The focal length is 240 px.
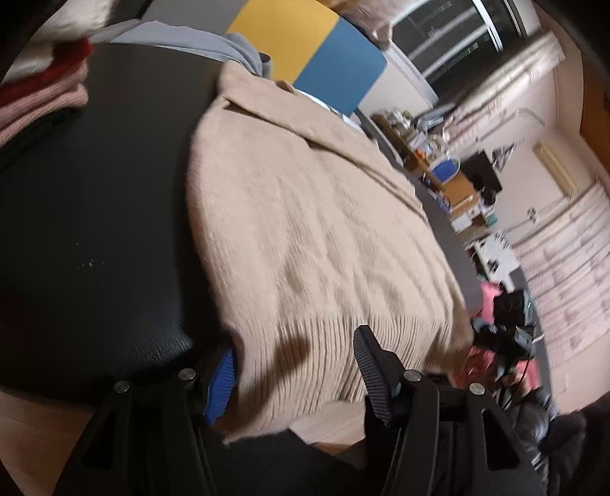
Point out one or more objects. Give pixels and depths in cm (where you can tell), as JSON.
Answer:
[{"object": "beige knit sweater", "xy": [305, 237], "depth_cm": 16.5}, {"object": "round black table", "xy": [95, 228]}, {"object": "grey-blue garment", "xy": [198, 41]}]

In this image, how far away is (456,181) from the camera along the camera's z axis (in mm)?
1897

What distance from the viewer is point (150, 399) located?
62 millimetres

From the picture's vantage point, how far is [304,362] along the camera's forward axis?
0.118 m

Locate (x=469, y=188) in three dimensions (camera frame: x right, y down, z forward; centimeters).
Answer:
(170.1, -77.8, 181.9)

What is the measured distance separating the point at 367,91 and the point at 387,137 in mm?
477

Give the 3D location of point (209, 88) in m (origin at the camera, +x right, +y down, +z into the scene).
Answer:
(-0.128, -0.249, 0.243)

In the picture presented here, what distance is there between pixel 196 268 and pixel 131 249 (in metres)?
0.041

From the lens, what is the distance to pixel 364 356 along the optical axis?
10.2 centimetres

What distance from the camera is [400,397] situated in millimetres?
69

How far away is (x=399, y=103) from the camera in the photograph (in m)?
1.248

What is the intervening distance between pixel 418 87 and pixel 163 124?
179.2cm

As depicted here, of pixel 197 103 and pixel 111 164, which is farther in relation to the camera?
pixel 197 103

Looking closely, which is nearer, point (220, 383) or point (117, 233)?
point (220, 383)

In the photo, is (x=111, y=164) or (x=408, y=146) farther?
(x=408, y=146)

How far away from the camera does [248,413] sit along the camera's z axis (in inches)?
3.96

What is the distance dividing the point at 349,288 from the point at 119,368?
0.151 m

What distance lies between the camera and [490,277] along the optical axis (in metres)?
2.174
